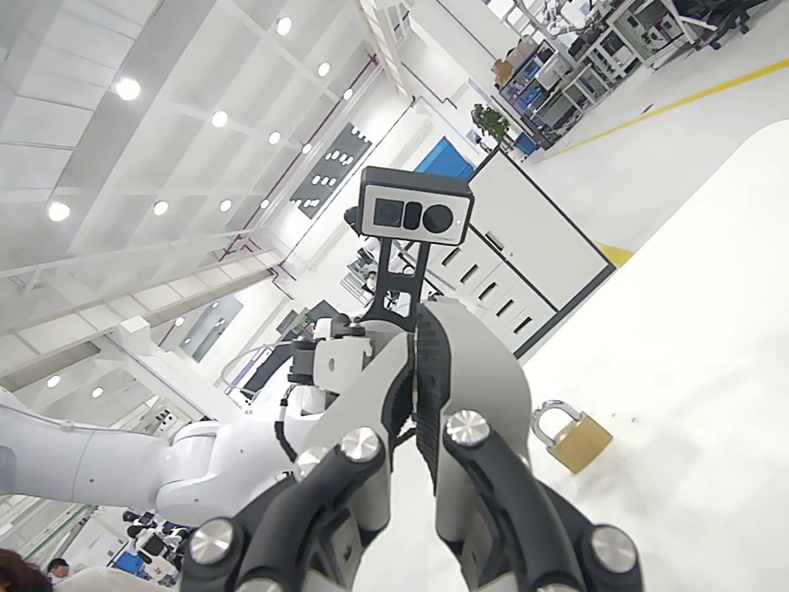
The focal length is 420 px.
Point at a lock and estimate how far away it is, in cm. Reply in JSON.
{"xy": [576, 439], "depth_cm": 32.9}
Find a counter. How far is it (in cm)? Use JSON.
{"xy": [788, 456], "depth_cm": 20.8}
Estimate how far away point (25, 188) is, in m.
3.23
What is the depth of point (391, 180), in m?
0.24
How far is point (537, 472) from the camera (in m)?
0.39
